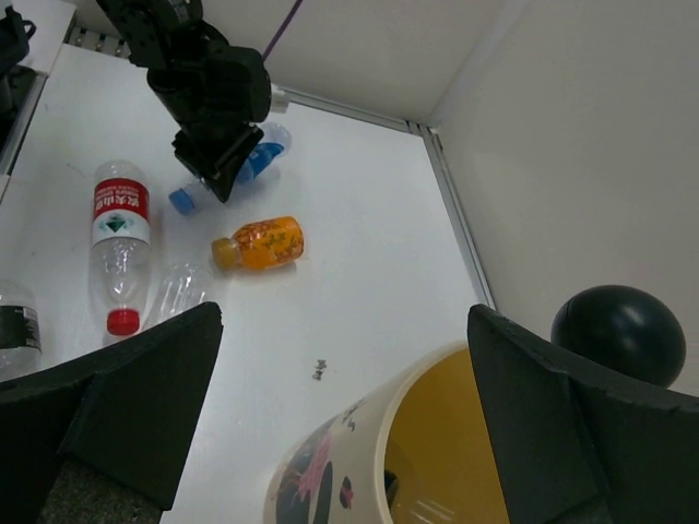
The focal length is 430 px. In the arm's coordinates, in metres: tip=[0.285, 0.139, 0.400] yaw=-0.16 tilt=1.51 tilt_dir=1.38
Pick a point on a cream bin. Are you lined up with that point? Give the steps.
Cream bin: pixel (360, 459)
Going straight down, the gripper lands at: (189, 479)
Gap right in the image: about 0.086 m
Gap up in the image: about -0.010 m (measured parallel to the ground, though from here the point appears above the landing spot)
Image right, in the arm's axes = (cos(yaw), sin(yaw)) = (cos(-0.16), sin(-0.16)) = (0.987, -0.159)
Image up, in the arm's axes = (-sin(yaw), cos(yaw)) = (0.159, 0.987)
Move = gap right * image right + gap up * image up = 0.086 * (0.987, -0.159) + (-0.010) * (0.159, 0.987) = (0.083, -0.024) m
New position = tip + move = (0.285, 0.139) + (0.083, -0.024) = (0.368, 0.115) m
Distance to move = sqrt(0.083^2 + (-0.024)^2) = 0.086 m
Lined up (within 0.02 m)? 0.086 >= 0.02, so no
